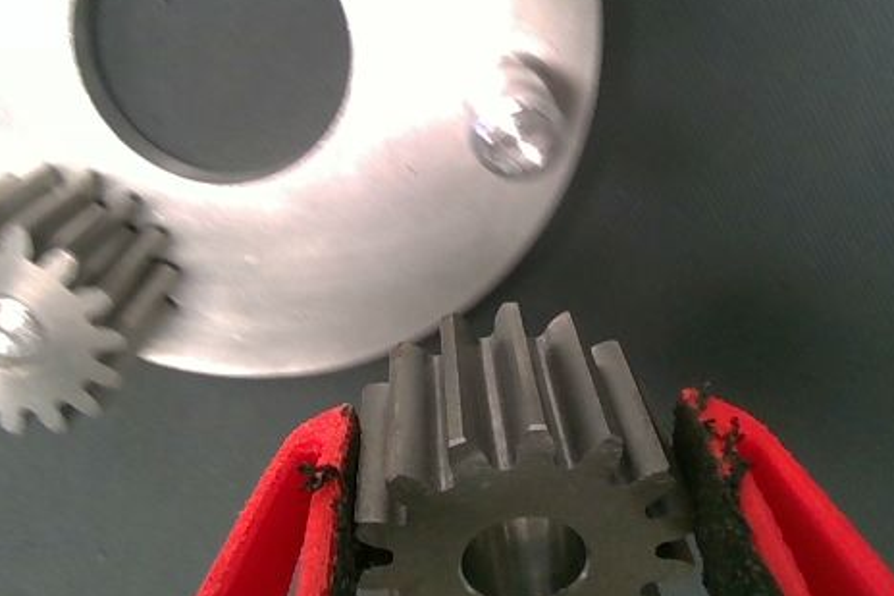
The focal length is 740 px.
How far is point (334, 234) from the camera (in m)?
0.145
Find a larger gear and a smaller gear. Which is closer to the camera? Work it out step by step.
Larger gear: pixel (525, 508), depth ≈ 8.2 cm
Smaller gear: pixel (35, 282), depth ≈ 11.8 cm
Compare the depths: 8.2 < 11.8
Closer: larger gear
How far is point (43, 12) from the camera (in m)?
0.128
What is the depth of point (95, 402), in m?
0.127
